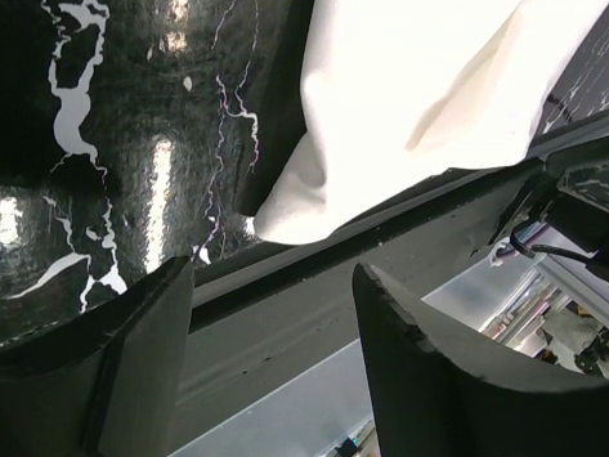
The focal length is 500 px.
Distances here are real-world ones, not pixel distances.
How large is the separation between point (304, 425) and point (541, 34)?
0.408m

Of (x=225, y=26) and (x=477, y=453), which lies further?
(x=225, y=26)

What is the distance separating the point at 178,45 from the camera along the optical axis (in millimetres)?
119

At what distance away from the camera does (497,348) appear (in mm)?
87

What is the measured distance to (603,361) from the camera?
1.329 meters

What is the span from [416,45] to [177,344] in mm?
119

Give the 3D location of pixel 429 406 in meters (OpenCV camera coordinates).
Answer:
(0.019, 0.028, 0.081)

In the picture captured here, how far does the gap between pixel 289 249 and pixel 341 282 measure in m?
0.070

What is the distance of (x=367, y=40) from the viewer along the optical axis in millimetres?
147

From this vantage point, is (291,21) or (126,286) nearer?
(291,21)

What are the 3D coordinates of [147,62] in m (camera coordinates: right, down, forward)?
(-0.037, -0.040, 0.116)

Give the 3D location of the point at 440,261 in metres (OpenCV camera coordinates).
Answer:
(0.109, 0.026, 0.408)

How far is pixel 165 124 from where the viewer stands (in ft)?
0.436

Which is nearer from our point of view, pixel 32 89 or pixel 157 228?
pixel 32 89

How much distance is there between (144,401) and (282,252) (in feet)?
0.462

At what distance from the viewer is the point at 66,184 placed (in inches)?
4.91

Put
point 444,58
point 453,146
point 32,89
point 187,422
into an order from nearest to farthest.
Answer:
1. point 32,89
2. point 444,58
3. point 453,146
4. point 187,422

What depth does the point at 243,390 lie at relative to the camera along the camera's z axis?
307 mm

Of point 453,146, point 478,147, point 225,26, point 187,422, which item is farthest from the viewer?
point 187,422

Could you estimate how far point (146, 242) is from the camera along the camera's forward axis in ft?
0.528

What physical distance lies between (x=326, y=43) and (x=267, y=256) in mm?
115

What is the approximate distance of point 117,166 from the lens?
0.433 feet

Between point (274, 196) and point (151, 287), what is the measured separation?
7.4 centimetres
